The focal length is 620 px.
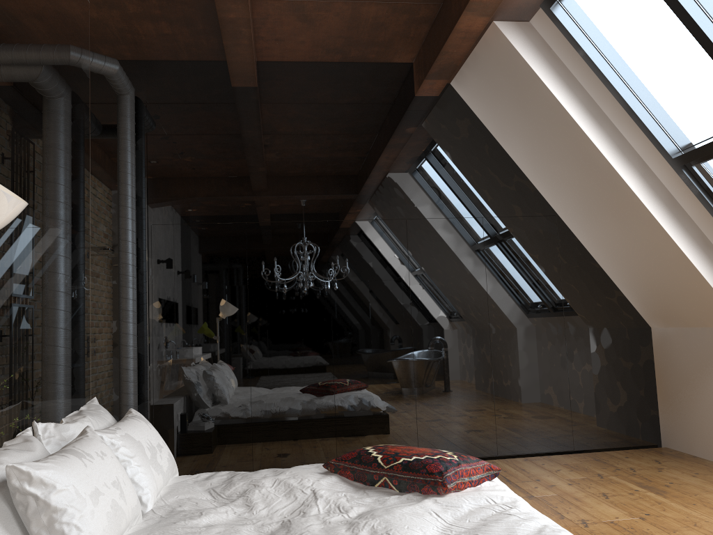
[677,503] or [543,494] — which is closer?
[677,503]

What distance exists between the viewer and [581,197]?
485 centimetres

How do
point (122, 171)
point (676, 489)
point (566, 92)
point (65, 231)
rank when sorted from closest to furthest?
1. point (65, 231)
2. point (676, 489)
3. point (566, 92)
4. point (122, 171)

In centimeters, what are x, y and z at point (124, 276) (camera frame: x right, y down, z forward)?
(-174, 7, 461)

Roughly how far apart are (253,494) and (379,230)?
111 inches

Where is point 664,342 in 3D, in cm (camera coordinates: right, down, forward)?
(258, 63, 516)

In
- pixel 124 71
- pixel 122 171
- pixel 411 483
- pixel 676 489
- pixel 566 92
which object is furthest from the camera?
pixel 124 71

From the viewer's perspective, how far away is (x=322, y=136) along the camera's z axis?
16.9ft

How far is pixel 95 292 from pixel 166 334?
24.9 inches

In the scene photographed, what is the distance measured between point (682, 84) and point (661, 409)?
2.85 meters

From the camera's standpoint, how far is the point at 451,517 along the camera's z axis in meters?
2.36

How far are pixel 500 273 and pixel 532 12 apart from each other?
81.4 inches

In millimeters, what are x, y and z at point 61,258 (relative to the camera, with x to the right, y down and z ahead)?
(-1645, -52, 3445)

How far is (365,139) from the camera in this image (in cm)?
520

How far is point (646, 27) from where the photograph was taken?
11.8 ft

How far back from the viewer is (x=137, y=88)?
16.5 ft

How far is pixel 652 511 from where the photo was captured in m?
3.52

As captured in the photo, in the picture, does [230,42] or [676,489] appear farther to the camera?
[230,42]

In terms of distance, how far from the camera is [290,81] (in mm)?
5173

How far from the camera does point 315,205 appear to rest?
16.7 feet

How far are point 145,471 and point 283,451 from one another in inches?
91.3

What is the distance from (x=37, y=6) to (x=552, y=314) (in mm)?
4274
